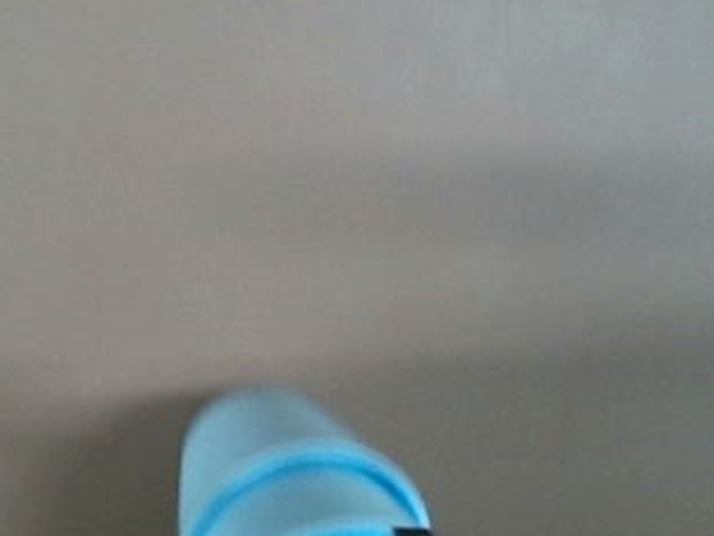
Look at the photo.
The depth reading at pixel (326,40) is 0.315m.
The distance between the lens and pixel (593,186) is 0.358m.
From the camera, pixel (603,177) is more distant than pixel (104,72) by 0.063m.
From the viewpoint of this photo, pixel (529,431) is 0.371m away.
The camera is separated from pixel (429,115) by 0.332m.
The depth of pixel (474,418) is 0.363m.
